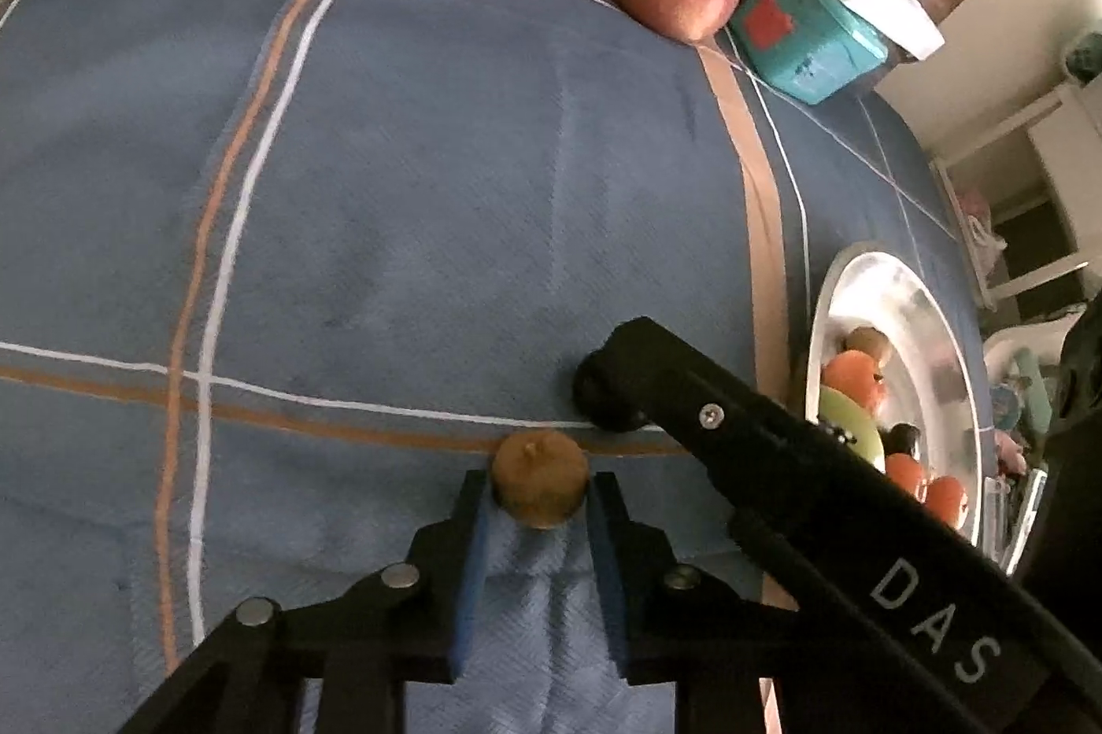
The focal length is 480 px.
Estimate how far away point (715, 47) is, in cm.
24.5
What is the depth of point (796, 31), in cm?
22.4
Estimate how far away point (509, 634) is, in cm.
12.1
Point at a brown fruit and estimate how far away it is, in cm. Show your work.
Pixel: (541, 472)
Opposite edges: (540, 430), (540, 528)
Apparent span = 528 - 430 = 98 px
Actual span: about 2.5 cm
Distance = focal length * actual span / apparent span = 480 * 2.5 / 98 = 12.2 cm
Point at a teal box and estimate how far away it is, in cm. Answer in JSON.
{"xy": [803, 42], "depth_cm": 22.7}
